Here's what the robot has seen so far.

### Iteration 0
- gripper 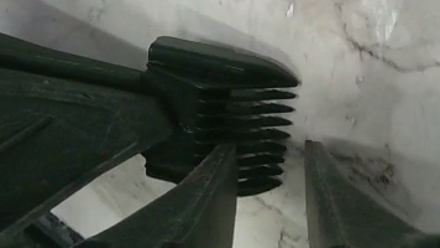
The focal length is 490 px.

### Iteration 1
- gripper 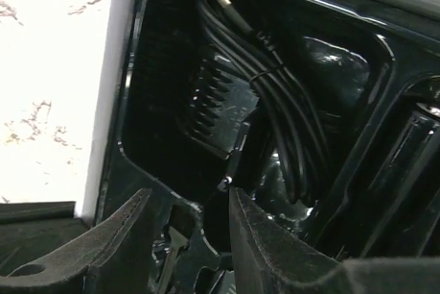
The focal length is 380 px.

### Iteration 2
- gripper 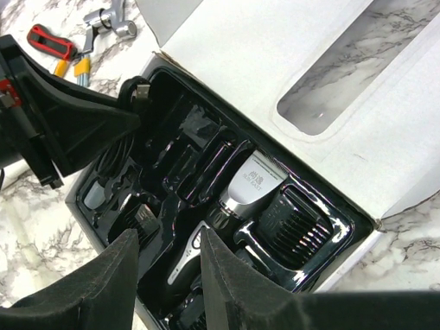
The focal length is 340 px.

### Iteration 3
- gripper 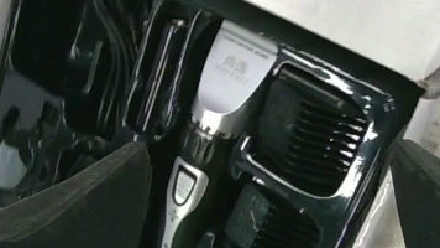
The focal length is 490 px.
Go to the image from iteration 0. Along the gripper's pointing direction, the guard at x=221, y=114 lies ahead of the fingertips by 1.2 centimetres.
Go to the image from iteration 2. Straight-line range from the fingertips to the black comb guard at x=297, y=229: 14.6 centimetres.
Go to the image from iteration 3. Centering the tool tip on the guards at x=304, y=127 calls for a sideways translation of 1.4 centimetres to the right.
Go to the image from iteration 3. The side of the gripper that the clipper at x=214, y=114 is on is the left.
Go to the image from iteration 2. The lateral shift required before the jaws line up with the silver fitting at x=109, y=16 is 9.1 centimetres to the left.
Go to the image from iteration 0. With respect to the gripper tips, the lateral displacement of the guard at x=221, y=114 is 1.5 centimetres to the left.
